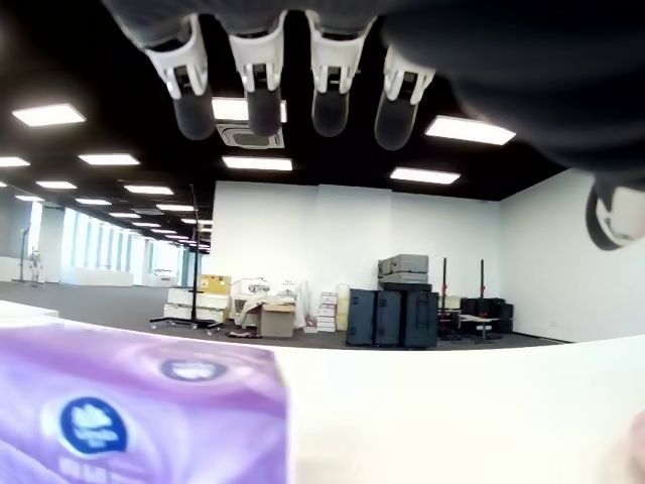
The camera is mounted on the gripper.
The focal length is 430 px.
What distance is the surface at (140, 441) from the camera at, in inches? 4.0
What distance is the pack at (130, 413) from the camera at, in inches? 4.1
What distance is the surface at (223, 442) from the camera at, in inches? 4.2
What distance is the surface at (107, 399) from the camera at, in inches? 4.1
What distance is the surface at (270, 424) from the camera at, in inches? 4.3
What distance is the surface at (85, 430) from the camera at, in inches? 3.9
